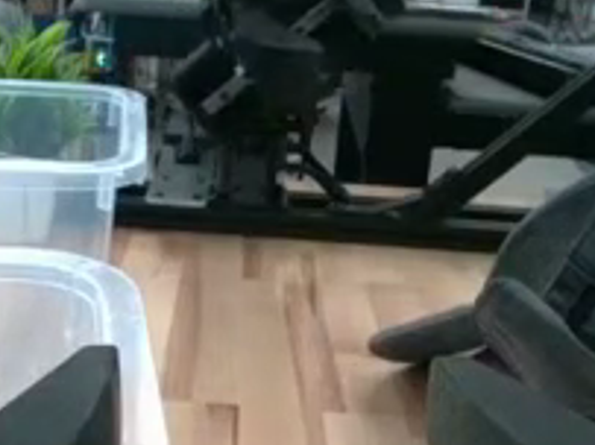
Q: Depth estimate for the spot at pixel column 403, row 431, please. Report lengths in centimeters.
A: Its depth is about 46.1 centimeters.
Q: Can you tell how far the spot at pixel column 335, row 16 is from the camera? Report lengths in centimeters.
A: Approximately 56.6 centimeters.
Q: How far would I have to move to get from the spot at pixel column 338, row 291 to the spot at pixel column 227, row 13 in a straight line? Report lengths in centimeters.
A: I get 18.8 centimeters.
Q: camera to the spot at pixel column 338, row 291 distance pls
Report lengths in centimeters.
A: 61.2 centimeters from the camera.
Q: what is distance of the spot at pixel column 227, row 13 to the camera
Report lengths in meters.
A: The depth is 0.575 meters.
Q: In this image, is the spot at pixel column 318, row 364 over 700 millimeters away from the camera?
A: No.
